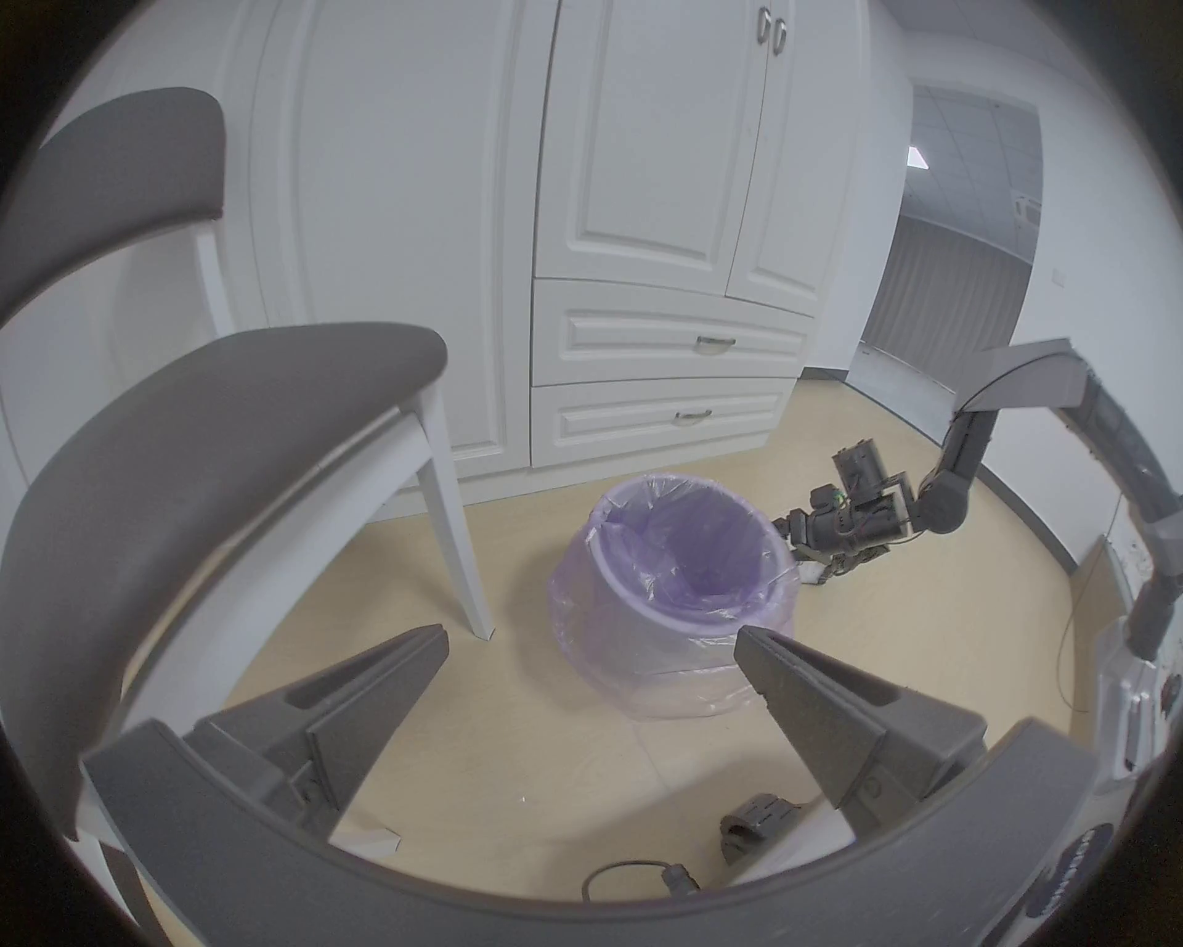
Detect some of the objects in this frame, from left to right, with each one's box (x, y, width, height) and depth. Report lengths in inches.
1. white cabinet: [532, 379, 262, 88]; 25.1 in
2. white cabinet: [533, 279, 280, 106]; 20.6 in
3. trash can: [548, 474, 251, 244]; 10.9 in

